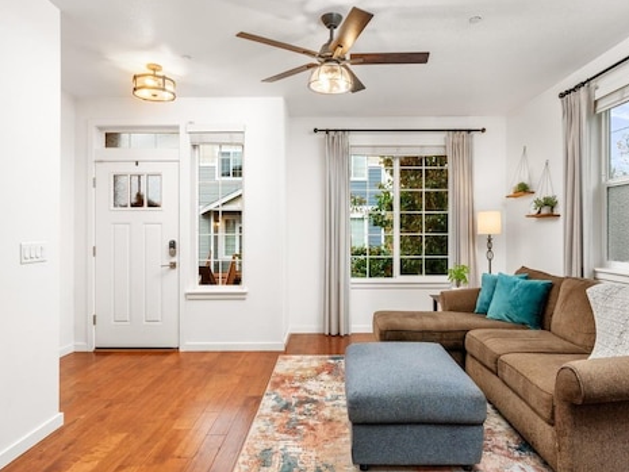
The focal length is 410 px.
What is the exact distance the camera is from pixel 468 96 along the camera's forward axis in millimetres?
4435

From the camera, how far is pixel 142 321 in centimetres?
462

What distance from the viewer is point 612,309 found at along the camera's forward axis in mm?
2349

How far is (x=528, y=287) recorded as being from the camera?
344cm

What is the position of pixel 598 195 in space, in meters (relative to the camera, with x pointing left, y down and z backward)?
(-2.53, -0.36, -3.51)

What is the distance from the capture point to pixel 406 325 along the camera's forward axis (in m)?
3.50

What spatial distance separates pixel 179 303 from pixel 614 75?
462cm

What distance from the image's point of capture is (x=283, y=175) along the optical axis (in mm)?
4572

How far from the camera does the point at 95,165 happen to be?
182 inches

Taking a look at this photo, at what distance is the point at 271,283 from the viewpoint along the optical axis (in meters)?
4.52

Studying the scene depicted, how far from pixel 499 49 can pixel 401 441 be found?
9.94 feet

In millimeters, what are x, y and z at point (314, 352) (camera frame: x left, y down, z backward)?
(-9, 1242, -4394)

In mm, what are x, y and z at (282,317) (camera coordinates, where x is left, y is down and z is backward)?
(347, 893, -4542)

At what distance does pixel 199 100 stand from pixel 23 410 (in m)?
3.27

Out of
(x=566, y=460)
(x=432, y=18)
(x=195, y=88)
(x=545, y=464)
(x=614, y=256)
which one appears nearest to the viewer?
(x=566, y=460)

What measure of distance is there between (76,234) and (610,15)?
5.24 metres

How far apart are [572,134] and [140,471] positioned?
417 centimetres

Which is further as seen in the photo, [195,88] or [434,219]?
[434,219]

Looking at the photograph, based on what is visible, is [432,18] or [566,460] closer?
[566,460]

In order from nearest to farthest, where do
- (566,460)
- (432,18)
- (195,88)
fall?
1. (566,460)
2. (432,18)
3. (195,88)

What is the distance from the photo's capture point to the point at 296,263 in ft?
17.3

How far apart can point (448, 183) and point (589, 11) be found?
2.65 meters

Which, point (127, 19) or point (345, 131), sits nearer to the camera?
point (127, 19)
